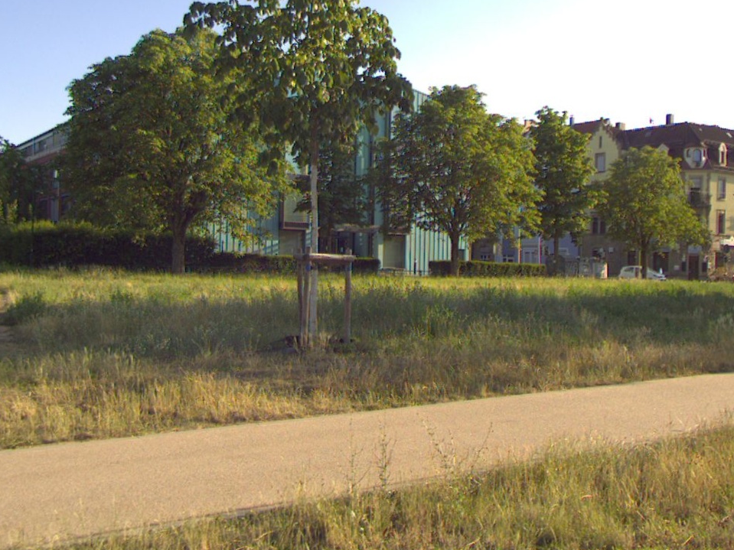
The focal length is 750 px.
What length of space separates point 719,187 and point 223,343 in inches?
3305

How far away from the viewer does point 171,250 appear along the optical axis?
33.6 m

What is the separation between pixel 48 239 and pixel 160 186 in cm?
725

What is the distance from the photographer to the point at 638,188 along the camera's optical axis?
50467mm

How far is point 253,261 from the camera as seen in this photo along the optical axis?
42.6 m

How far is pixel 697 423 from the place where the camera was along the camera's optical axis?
699 cm

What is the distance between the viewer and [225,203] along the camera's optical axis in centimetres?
3227

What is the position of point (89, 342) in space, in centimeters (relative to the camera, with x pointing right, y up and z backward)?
(-358, -84, -949)

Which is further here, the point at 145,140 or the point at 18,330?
the point at 145,140

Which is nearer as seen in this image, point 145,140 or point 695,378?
point 695,378

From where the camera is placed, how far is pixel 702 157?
81.4 meters

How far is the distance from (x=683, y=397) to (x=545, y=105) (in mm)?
42747

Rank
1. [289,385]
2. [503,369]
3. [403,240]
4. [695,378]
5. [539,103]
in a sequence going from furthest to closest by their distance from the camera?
1. [403,240]
2. [539,103]
3. [695,378]
4. [503,369]
5. [289,385]

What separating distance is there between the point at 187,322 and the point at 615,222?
44.9 m

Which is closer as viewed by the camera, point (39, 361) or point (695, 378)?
point (39, 361)

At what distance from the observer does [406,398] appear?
7524 millimetres

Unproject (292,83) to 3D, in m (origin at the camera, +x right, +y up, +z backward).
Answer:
(-0.76, 1.86, -7.55)

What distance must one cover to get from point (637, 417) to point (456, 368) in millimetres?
1953

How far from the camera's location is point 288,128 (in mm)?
8169

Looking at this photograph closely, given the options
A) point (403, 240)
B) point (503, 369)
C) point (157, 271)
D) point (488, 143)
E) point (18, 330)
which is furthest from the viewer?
point (403, 240)

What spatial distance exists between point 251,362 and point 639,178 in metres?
47.9

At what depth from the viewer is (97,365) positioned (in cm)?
765

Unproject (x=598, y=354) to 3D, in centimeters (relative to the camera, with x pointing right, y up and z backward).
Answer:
(291, -96, -985)
